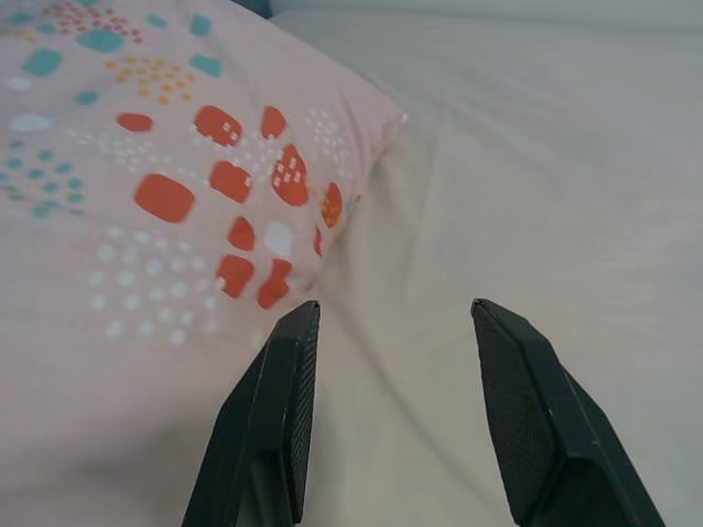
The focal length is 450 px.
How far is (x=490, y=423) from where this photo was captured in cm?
9.6

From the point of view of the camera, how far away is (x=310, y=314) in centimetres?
10.0

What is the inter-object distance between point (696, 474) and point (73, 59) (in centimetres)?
48.2

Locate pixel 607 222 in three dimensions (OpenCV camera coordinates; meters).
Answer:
(0.244, -0.032, 0.418)

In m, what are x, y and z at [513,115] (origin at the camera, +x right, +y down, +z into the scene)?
(0.206, -0.180, 0.563)

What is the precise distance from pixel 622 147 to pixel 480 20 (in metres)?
0.46

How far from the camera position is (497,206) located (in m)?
0.44

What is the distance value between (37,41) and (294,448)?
36.8 centimetres

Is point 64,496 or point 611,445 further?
point 64,496

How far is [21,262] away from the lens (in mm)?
201

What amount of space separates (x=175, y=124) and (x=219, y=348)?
6.09 inches

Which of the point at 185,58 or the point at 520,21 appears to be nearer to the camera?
the point at 185,58

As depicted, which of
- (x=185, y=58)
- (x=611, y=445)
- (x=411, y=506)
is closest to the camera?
(x=611, y=445)

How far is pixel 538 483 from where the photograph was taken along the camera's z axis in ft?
0.24

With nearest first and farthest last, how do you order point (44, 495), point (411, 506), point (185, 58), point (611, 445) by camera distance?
point (611, 445)
point (44, 495)
point (411, 506)
point (185, 58)

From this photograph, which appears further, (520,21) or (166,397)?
(520,21)

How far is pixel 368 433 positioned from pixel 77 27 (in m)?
0.36

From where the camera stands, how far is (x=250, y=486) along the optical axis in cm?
6.4

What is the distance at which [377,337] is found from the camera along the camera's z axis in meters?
0.33

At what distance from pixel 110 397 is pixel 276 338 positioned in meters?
0.15

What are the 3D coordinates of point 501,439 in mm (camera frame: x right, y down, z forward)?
(30, 37, 88)

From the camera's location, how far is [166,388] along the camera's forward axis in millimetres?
211

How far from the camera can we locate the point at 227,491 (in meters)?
0.06
